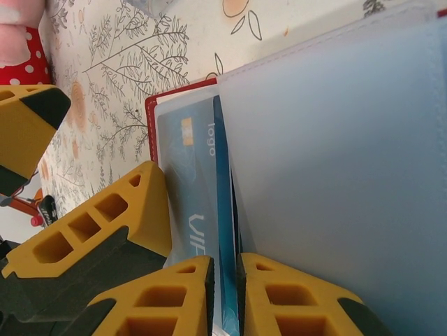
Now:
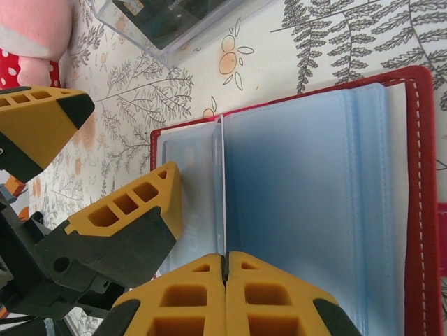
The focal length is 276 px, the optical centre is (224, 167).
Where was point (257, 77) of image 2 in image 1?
[285, 14]
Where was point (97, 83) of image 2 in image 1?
[79, 50]
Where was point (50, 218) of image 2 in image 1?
[60, 203]
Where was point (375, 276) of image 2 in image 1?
out of view
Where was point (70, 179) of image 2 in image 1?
[71, 163]
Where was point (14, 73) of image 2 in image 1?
out of view
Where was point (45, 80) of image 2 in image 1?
[21, 52]
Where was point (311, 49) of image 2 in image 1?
out of view
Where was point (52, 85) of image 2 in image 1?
[34, 56]
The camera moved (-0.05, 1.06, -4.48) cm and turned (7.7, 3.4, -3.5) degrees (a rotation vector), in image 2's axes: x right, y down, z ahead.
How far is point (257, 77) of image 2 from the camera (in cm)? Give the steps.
Same point in image 1: (285, 14)
Lens distortion: small
Corrected for the turn = (285, 14) rotated by (-7.7, -3.4, 3.5) degrees = (272, 64)
Disparity in x = 272 - 257 = 15 px
Pixels from centre = 272 - 224 = 48 px
Depth = (focal length * move right - pixels from centre * move ahead) / disparity = (276 * (-0.05) - 48 * (-4.48)) / 15 = (-13.8 - (-215.04)) / 15 = 201.24 / 15 = 13.4 cm
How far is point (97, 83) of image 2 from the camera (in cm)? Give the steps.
Same point in image 1: (79, 50)
Lens distortion: small
Corrected for the turn = (79, 50) rotated by (-7.7, -3.4, 3.5) degrees = (71, 80)
Disparity in x = 71 - 97 = -26 px
Pixels from centre = 71 - 224 = -153 px
Depth = (focal length * move right - pixels from centre * move ahead) / disparity = (276 * (-0.05) - (-153) * (-4.48)) / (-26) = (-13.8 - 685.44) / (-26) = -699.24 / (-26) = 26.9 cm
